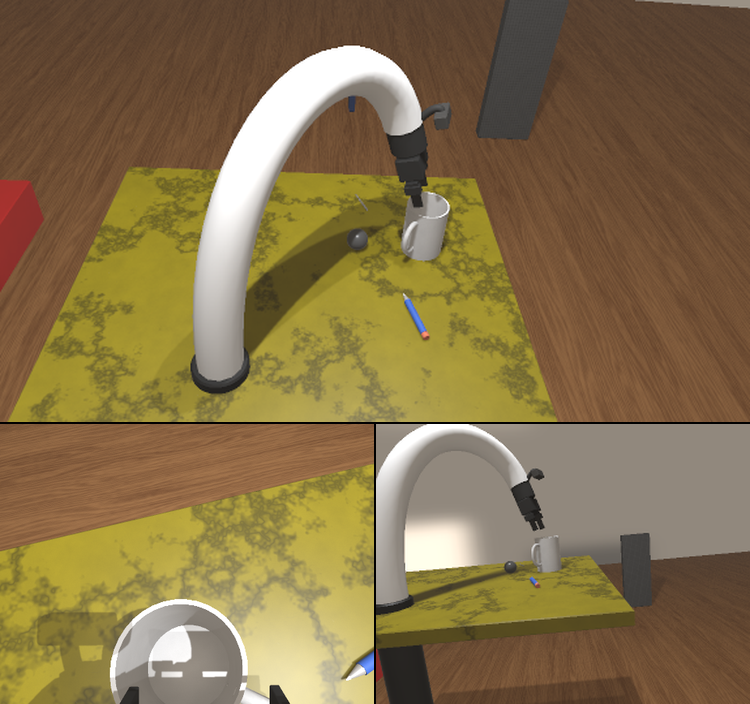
- Let me know the depth of the point at 70,424. Report lengths in m. A rough figure will do.
- 1.5 metres
- Which would the camera see as farther away: the point at 75,701 or the point at 232,435?
- the point at 232,435
- Report the point-to-point distance between the point at 257,432 and the point at 153,510. Report lengths in m. A rough figure will do.
- 0.6 metres
- The point at 70,424 and the mug @ 182,657: distance in m? A rough figure will do.
- 1.5 metres
- What's the camera depth reading for the mug @ 182,657 in m? A rough figure will do.
- 0.3 metres
- Estimate the camera's range to the point at 145,599. Report lengths in m. A rough figure will do.
- 0.3 metres
- From this vantage point, how far off is the point at 257,432 in m? A rough figure will do.
- 1.4 metres
